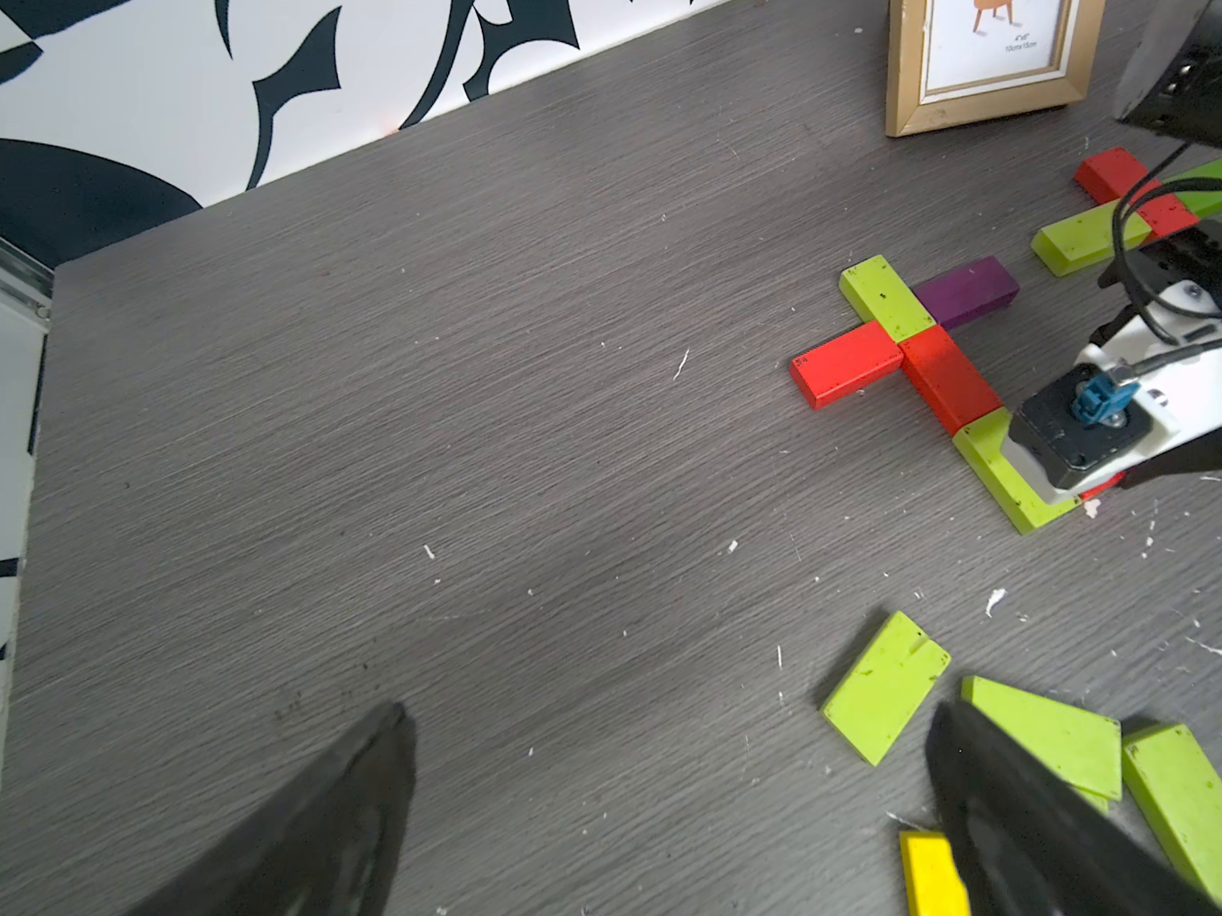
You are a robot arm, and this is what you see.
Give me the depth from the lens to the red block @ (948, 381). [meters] 0.307
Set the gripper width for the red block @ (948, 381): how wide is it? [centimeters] 3.4
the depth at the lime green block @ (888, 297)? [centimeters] 33.5
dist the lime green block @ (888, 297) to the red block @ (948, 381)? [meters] 0.063
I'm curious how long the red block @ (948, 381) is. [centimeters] 5.7
